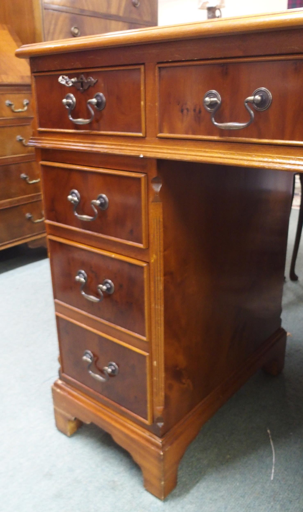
which farther the deep bottom drawer seen at column 103, row 356 vs the mahogany drawer front seen at column 107, row 85:
the deep bottom drawer
length estimate for the desk side panel:
0.57 m
the desk plinth base measured width:
0.33 m
real length of the white thread on carpet:
0.11 m
